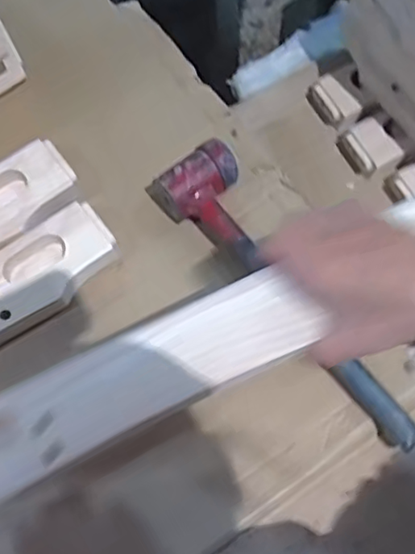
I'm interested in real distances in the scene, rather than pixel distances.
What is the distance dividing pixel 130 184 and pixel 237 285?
0.223 metres

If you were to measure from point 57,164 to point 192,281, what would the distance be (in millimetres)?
161

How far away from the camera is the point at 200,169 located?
0.523 metres

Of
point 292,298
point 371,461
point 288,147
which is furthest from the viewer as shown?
point 288,147

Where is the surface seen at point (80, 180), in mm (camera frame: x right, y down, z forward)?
(-120, -88, 570)

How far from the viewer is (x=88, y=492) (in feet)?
1.442

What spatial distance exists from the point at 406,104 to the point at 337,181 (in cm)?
10.2

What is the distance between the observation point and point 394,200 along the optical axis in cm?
66.0

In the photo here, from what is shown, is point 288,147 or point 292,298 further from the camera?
point 288,147

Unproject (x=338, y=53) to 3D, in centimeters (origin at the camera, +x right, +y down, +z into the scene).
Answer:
(16.0, -26.3, 75.3)

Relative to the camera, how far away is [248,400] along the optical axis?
456 mm

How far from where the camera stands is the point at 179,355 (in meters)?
0.379

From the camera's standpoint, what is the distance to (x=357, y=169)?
0.680 m

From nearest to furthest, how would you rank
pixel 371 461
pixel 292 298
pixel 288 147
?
pixel 292 298 → pixel 371 461 → pixel 288 147

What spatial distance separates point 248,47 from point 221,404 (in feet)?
1.591

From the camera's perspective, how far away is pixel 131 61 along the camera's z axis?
2.075 feet

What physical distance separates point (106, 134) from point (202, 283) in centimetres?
18.2

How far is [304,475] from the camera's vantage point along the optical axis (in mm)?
446

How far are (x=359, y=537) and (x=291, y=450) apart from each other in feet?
0.291

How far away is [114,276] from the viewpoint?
0.531 metres

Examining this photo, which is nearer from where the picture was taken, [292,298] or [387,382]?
[292,298]

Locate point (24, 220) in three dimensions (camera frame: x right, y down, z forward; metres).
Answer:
(-0.161, -0.046, 0.523)
